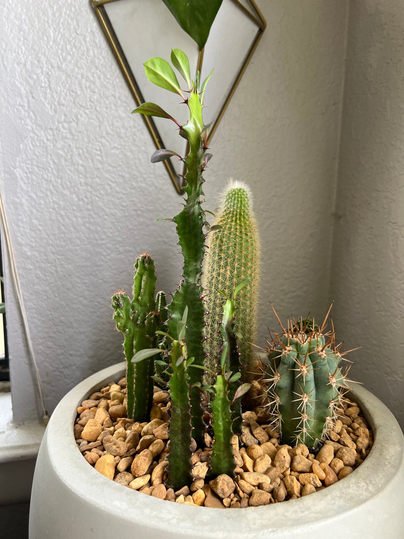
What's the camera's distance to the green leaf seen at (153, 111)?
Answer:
0.488 m.
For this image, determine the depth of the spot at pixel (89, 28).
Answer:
0.642 m.
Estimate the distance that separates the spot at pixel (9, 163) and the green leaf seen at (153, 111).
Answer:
0.242 m.
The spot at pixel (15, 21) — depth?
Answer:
0.625 m.
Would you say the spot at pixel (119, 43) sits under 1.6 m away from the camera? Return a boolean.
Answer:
True
